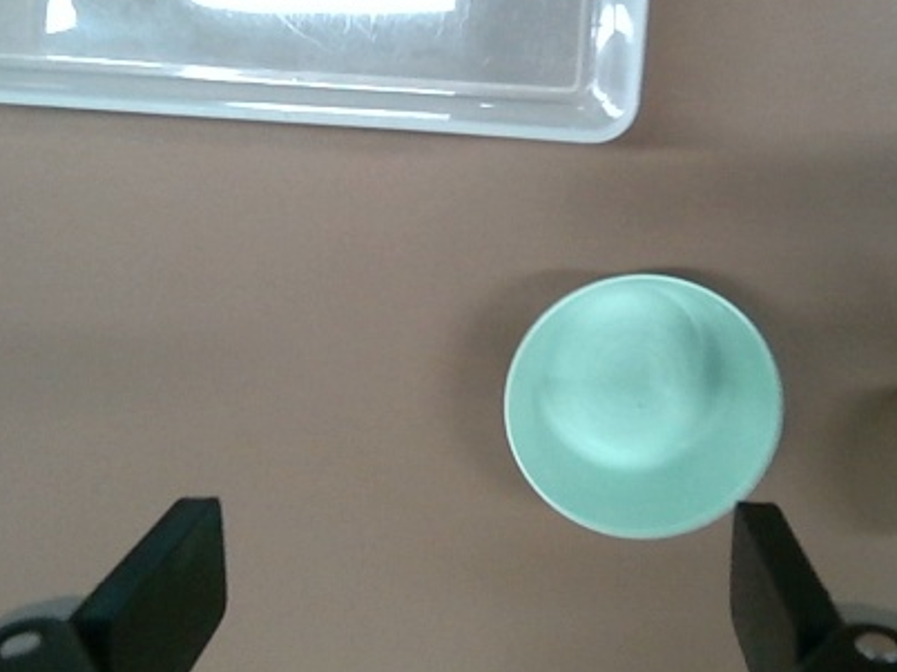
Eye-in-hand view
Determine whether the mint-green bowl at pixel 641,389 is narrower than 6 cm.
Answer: No.
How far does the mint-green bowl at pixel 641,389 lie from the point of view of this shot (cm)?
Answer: Its depth is about 42.0 cm.
